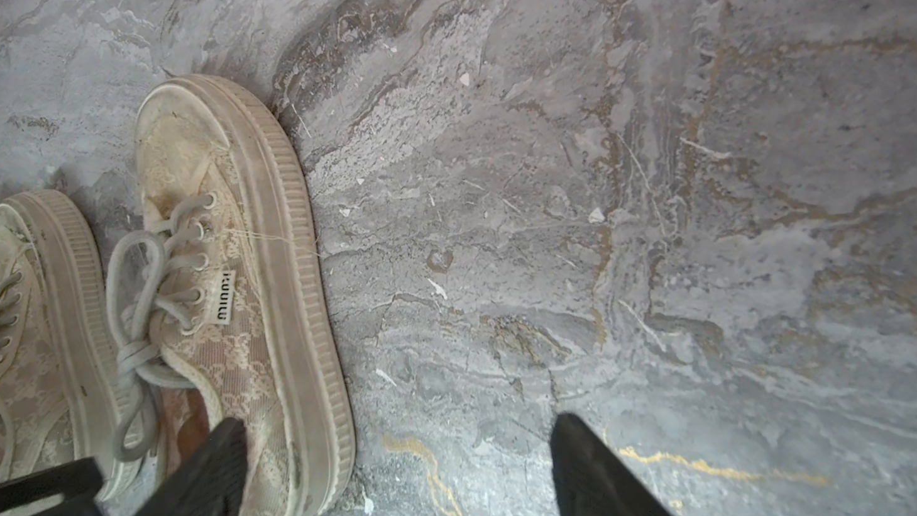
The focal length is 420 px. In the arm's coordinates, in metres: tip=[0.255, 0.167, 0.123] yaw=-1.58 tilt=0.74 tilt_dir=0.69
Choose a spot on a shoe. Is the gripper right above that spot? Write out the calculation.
Shoe: pixel (228, 286)
Spot straight below the gripper: (528, 338)
Gap right in the image ~ -0.134 m
Gap up in the image ~ 0.019 m
Image right, in the arm's axes = (cos(yaw), sin(yaw)) = (cos(-1.58), sin(-1.58)) = (-0.009, -1.000)
Image up, in the arm's axes = (-sin(yaw), cos(yaw)) = (1.000, -0.009)
Move = gap right * image right + gap up * image up = -0.134 * (-0.009, -1.000) + 0.019 * (1.000, -0.009) = (0.020, 0.134) m
Goal = tip + move = (0.255, 0.167) + (0.020, 0.134) = (0.275, 0.301) m
Length of the move = sqrt(0.020**2 + 0.134**2) = 0.135 m
Lined up (within 0.02 m)? 0.135 >= 0.02, so no
